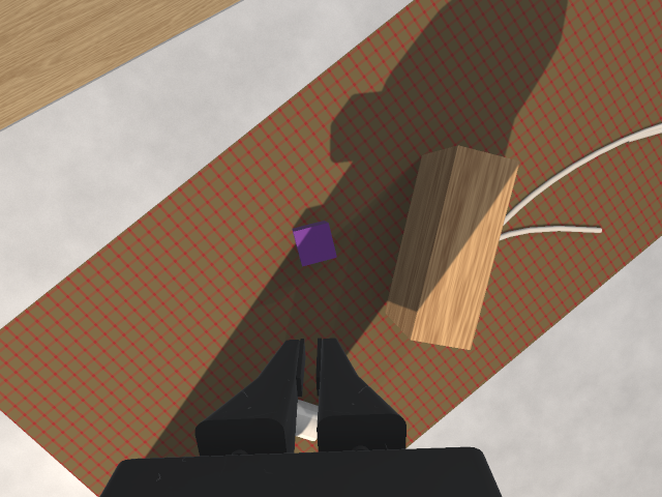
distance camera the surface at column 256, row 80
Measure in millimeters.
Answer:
287 millimeters
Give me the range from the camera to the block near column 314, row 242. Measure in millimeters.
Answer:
282 millimeters
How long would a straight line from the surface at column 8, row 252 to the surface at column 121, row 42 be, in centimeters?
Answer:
70.7 centimeters
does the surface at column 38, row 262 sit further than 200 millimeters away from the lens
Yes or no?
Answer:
Yes
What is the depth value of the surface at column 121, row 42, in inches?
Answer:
31.7 inches
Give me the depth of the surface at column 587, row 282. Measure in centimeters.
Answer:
34.7 centimeters
